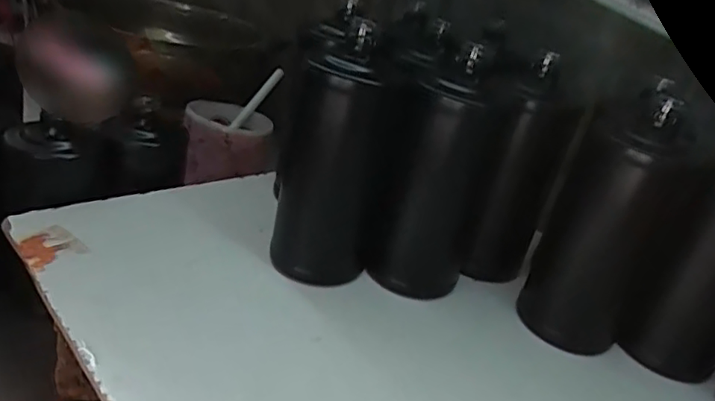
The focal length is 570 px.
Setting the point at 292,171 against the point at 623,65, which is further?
the point at 623,65

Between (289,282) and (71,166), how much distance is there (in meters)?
0.237

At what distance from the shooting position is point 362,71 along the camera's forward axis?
38.1 cm

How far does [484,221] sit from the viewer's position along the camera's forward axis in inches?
18.70

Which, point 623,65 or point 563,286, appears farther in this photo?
point 623,65

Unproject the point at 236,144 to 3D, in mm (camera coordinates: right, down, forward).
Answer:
(-146, -67, 681)

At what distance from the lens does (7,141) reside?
18.24 inches

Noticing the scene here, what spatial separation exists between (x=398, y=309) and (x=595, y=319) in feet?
0.498

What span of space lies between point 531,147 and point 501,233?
77 mm

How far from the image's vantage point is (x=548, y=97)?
0.443 meters

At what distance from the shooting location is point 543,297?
452 mm

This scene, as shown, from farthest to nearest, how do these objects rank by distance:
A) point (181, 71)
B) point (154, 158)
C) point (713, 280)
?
point (181, 71)
point (154, 158)
point (713, 280)

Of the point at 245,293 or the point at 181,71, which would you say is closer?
the point at 245,293

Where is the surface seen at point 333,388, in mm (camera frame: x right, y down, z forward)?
(-19, 151, 454)

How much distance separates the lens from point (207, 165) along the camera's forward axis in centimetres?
67.7

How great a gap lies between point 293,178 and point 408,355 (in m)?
0.169

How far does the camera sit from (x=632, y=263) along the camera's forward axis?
1.374ft

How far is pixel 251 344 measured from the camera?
45.4 centimetres

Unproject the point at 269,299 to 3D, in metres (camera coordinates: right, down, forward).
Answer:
(-0.070, 0.079, 0.451)

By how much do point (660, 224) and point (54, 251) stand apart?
435 millimetres

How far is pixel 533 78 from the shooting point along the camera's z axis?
453 mm

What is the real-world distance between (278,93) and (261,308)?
39.4 centimetres

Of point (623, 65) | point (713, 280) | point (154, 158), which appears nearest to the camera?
point (713, 280)
